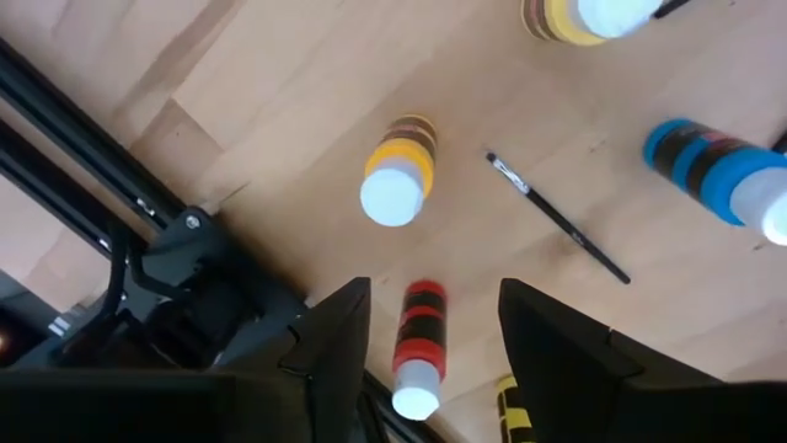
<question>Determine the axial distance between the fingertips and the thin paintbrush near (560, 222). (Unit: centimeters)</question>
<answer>Still 15.6 cm.</answer>
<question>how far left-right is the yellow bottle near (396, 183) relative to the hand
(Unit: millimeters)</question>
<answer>11 mm to the left, approximately.</answer>
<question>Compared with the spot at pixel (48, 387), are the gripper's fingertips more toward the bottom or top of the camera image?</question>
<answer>The gripper's fingertips are closer to the top edge than the spot at pixel (48, 387).</answer>
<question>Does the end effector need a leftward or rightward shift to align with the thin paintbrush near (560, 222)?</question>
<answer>Confirmed: right.</answer>
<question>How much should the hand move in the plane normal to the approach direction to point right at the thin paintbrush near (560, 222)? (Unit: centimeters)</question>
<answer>Move the gripper 9.9 cm to the right and 3.4 cm down.</answer>
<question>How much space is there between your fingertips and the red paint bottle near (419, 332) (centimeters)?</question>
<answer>15.3 cm, roughly.</answer>
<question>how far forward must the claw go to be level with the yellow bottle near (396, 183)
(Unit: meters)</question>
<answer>0.068 m from the fingertips.</answer>
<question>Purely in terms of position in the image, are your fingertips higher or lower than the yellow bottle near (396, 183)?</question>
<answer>The fingertips are lower in the image.</answer>
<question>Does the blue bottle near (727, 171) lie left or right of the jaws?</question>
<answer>My answer: right.</answer>
